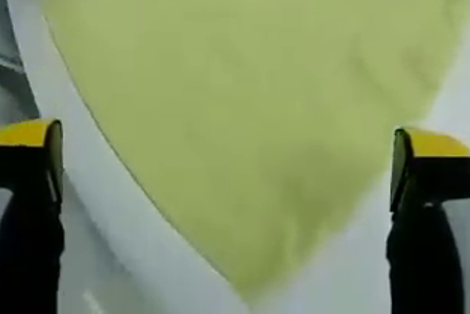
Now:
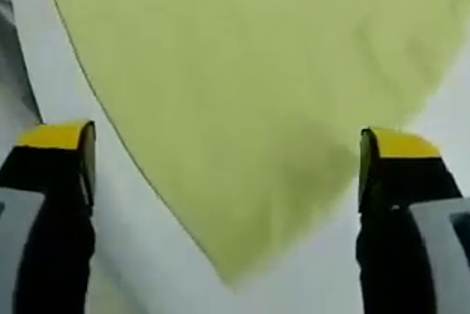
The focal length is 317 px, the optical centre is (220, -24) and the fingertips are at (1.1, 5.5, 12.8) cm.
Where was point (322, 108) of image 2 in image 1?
[322, 130]
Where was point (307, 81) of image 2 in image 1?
[306, 107]
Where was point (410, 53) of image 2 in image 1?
[407, 64]
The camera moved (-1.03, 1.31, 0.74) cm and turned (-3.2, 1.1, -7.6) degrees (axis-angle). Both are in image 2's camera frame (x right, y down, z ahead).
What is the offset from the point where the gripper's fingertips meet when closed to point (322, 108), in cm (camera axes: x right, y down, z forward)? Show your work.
In image 1: (322, 130)
Lens distortion: noticeable, but triangulation still works here
Without the rotation = (322, 130) rotated by (3.2, -1.1, 7.6) degrees = (293, 119)
Parallax in x = 293 − 322 = -29 px
Pixels from centre = 293 − 220 = 73 px
Depth = (focal length × move right − pixels from centre × move ahead) / parallax = (317 × (-1.03) − 73 × 0.74) / (-29) = (-326.51 − 54.02) / (-29) = -380.53 / (-29) = 13.1 cm
Right of the camera ≈ 4.6 cm
Down from the camera ≈ 6.0 cm
From the fingertips = (right, down, depth) − fingertips = (4.6, 6.0, 13.1) − (1.1, 5.5, 12.8) = (3.5, 0.5, 0.3) cm
If I closed now, would that point be between the fingertips? maybe
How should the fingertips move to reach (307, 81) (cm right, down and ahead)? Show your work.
In image 1: (306, 107)
Lens distortion: noticeable, but triangulation still works here
Without the rotation = (306, 107) rotated by (3.2, -1.1, 7.6) degrees = (281, 96)
Parallax in x = 281 − 307 = -26 px
Pixels from centre = 281 − 220 = 61 px
Depth = (focal length × move right − pixels from centre × move ahead) / parallax = (317 × (-1.03) − 61 × 0.74) / (-26) = (-326.51 − 45.14) / (-26) = -371.65 / (-26) = 14.3 cm
Right of the camera ≈ 4.1 cm
Down from the camera ≈ 5.0 cm
From the fingertips = (right, down, depth) − fingertips = (4.1, 5.0, 14.3) − (1.1, 5.5, 12.8) = (3.0, -0.5, 1.5) cm
If I closed now, would that point be between the fingertips? no
